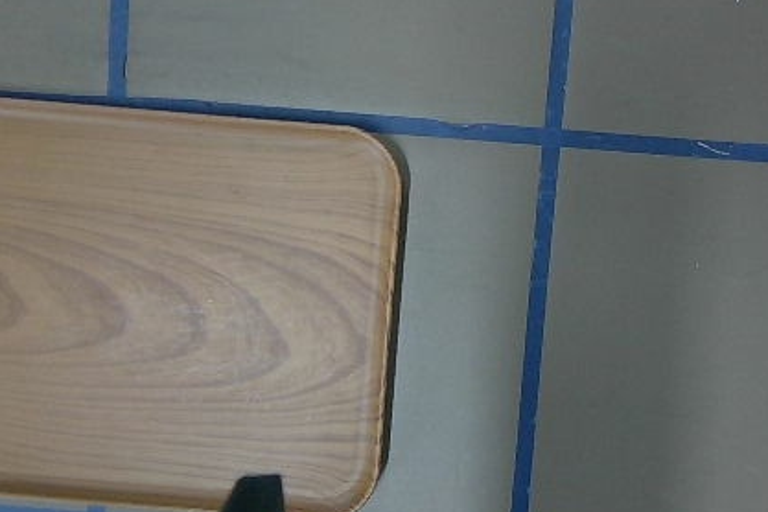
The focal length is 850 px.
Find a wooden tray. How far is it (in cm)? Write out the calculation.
Location: (116, 306)
Edge pixels: (115, 504), (147, 111)
Apparent size = sqrt((147 - 115)**2 + (504 - 111)**2) = 394 px
Real size ~ 22.7 cm
Depth = focal length * real size / apparent size = 850 * 22.7 / 394 = 49.0 cm
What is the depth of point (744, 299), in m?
0.486
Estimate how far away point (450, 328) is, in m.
0.487
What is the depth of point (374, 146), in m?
0.478
